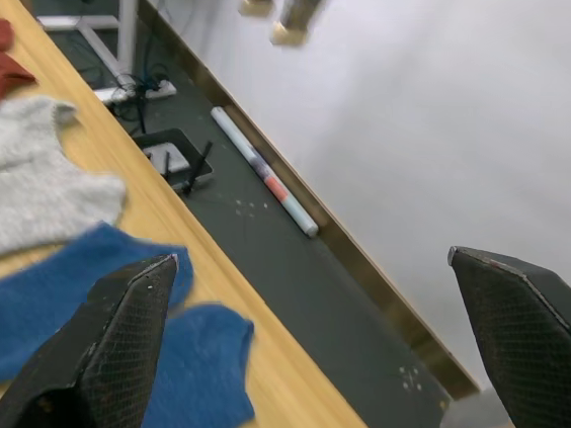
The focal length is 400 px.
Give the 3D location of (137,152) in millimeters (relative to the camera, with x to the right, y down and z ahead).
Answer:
(-150, -62, 398)

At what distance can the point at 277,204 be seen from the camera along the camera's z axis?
4.222ft

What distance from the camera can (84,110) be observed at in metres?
0.409

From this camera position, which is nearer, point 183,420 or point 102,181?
point 183,420

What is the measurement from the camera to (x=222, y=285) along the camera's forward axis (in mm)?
329

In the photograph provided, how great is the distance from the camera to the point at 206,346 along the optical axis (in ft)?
0.950

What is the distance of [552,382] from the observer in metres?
0.067

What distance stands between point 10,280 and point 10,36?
0.315 meters

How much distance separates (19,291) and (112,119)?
0.213 metres

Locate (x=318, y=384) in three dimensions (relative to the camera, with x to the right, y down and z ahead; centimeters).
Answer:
(2.5, 13.2, 30.2)

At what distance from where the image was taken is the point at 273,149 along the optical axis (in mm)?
1289

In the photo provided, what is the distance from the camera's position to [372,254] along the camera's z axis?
1172 millimetres

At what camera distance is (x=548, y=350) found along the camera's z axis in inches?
2.67

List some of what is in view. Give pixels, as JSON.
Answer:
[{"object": "blue socks", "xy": [60, 313]}]

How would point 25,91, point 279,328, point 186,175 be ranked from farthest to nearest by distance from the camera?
point 186,175 > point 25,91 > point 279,328

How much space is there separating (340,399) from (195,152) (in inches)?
39.91

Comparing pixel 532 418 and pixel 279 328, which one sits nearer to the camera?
pixel 532 418

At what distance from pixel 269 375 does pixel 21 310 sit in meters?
0.177
